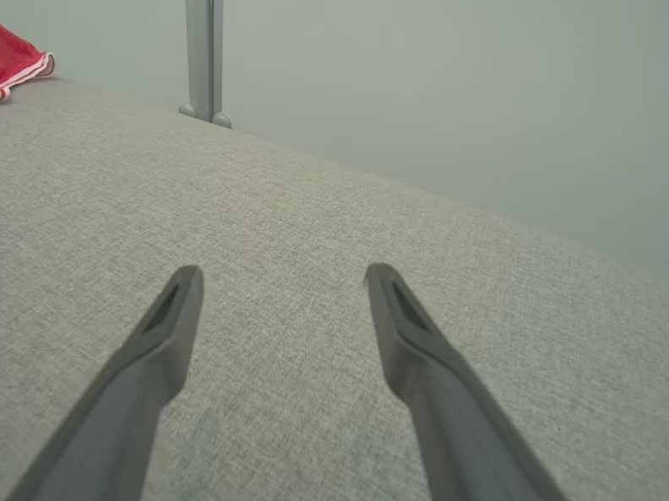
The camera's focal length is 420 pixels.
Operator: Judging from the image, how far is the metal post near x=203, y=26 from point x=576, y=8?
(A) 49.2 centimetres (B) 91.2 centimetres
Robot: (A)
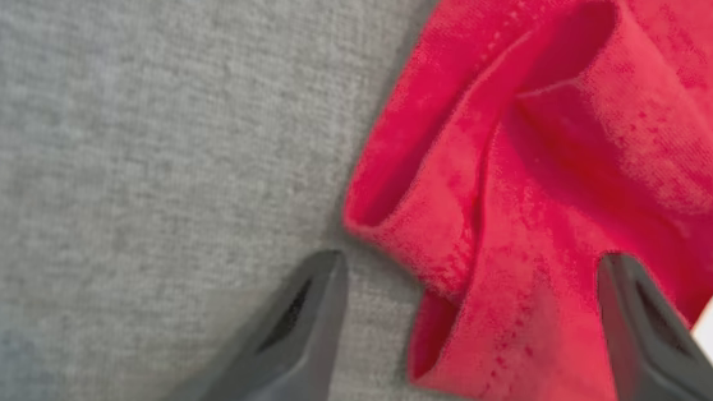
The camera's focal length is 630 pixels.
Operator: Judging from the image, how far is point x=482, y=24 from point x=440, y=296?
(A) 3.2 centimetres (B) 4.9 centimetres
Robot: (B)
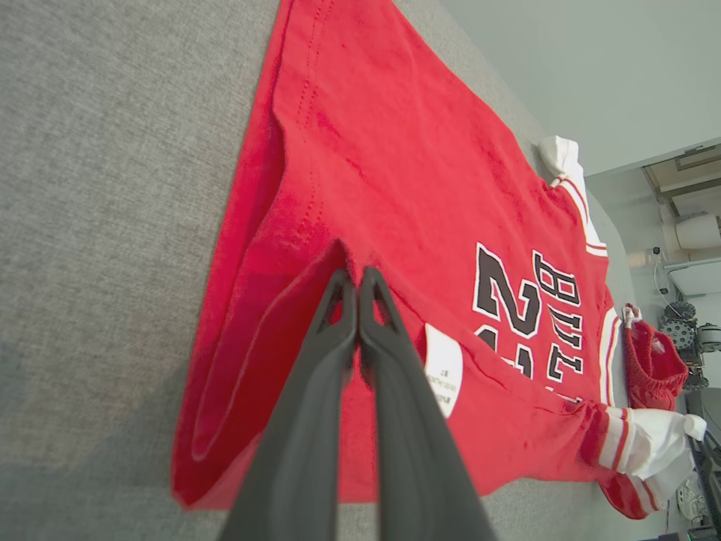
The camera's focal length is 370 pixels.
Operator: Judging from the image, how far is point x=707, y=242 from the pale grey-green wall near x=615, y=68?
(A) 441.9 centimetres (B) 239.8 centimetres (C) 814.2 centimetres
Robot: (A)
